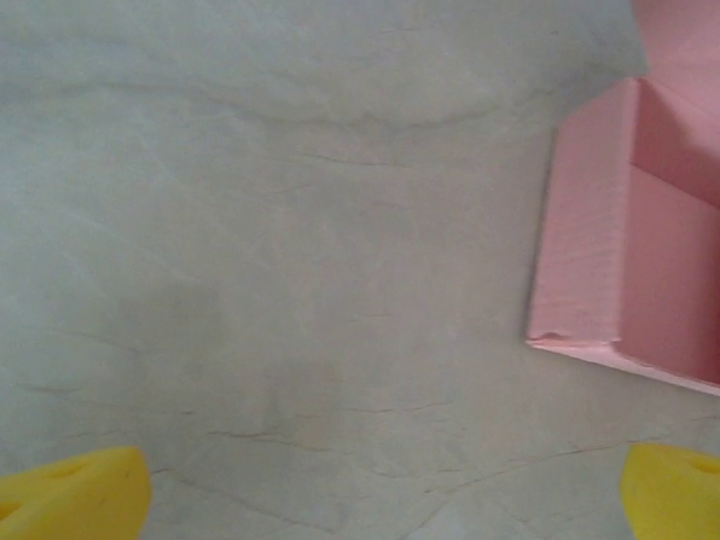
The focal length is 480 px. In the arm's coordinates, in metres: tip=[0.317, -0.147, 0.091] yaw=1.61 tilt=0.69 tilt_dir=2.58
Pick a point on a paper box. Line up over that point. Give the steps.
Paper box: at (592, 266)
Spot straight below the gripper: (288, 416)
Offset right in the picture: about 0.100 m
Offset up in the picture: about 0.051 m
Picture right, in the arm's axes = (cos(yaw), sin(yaw)) = (cos(1.61), sin(1.61)) = (-0.039, 0.999)
Picture up, in the arm's axes = (-sin(yaw), cos(yaw)) = (-0.999, -0.039)
Move = offset right * picture right + offset up * picture up = 0.100 * (-0.039, 0.999) + 0.051 * (-0.999, -0.039) = (-0.055, 0.098) m
Target = tip + move = (0.317, -0.147) + (-0.055, 0.098) = (0.262, -0.049) m
Distance to move = sqrt((-0.055)^2 + 0.098^2) = 0.112 m
Lined up before the move (within 0.02 m)? 0.112 >= 0.02, so no
